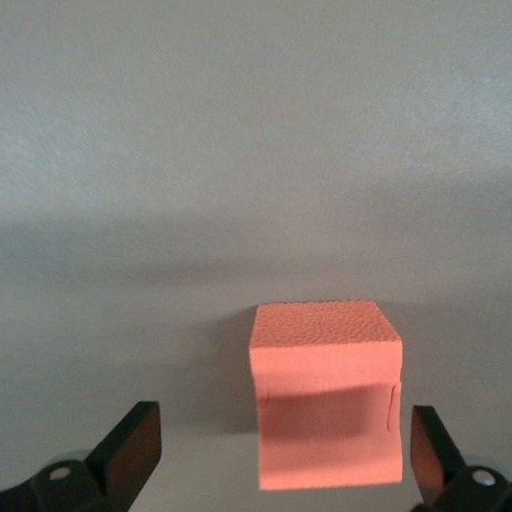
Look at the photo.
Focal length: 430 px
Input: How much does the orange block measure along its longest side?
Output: I'd say 8.0 cm.
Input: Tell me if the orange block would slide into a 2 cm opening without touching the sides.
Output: Nope.
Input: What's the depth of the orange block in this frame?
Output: Maybe 16.3 cm.
